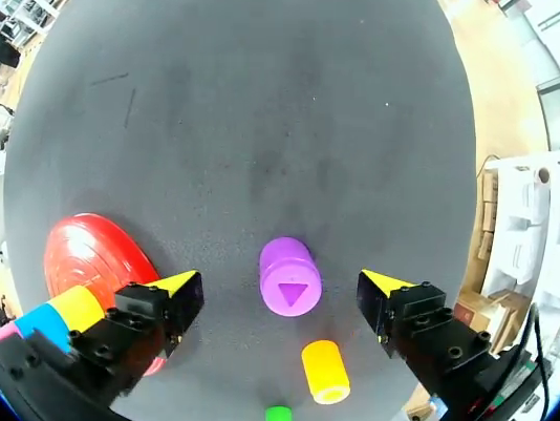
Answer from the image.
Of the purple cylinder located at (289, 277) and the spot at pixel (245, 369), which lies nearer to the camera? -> the purple cylinder located at (289, 277)
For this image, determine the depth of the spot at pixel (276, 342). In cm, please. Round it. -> roughly 16 cm
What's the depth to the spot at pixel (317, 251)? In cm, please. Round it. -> roughly 16 cm
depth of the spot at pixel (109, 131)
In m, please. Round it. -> roughly 0.15 m
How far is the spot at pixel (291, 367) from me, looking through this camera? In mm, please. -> roughly 167 mm
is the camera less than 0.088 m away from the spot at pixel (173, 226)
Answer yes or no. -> no
